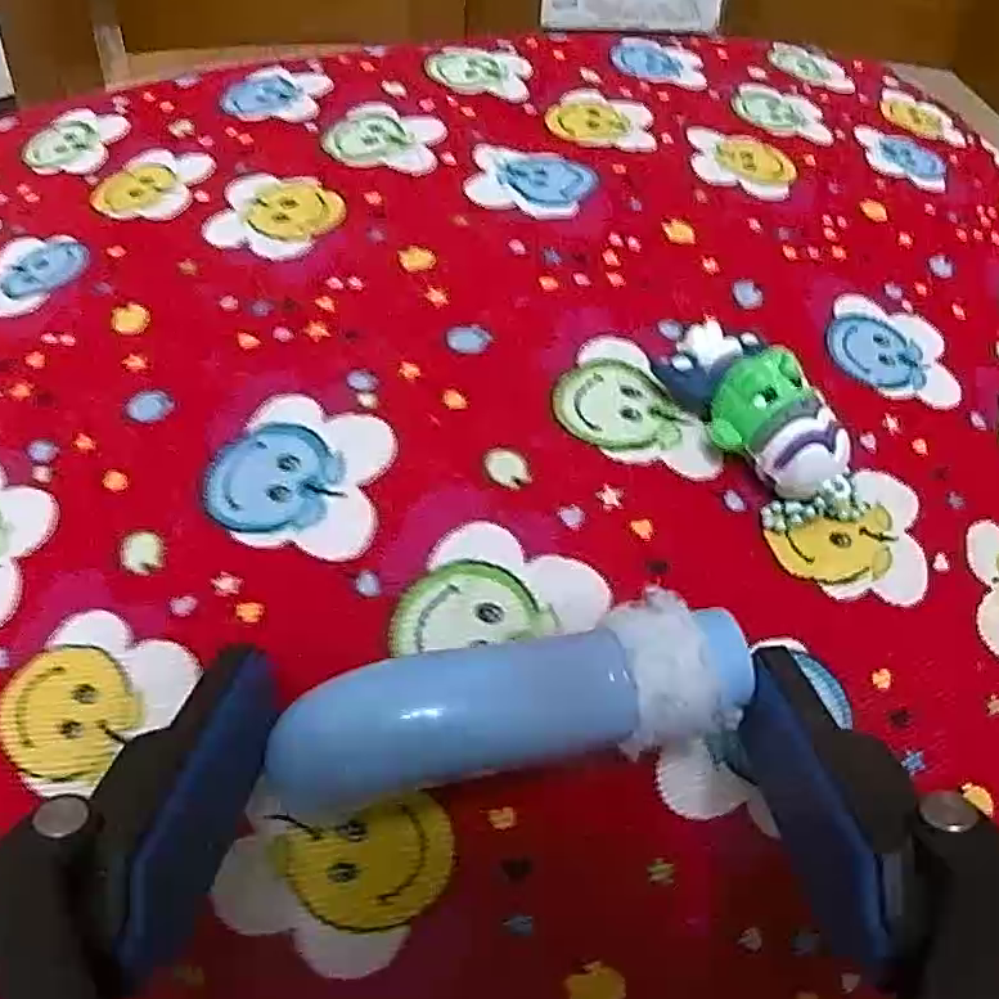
In this picture, the red flowered cloth @ (298, 361) is positioned, with respect to the light blue tube-shaped bottle, to the left.
the red flowered cloth @ (298, 361) is the destination; in depth from the camera, the light blue tube-shaped bottle goes farther
The light blue tube-shaped bottle is the target; the vertical direction the red flowered cloth @ (298, 361) needs to travel in the image is down.
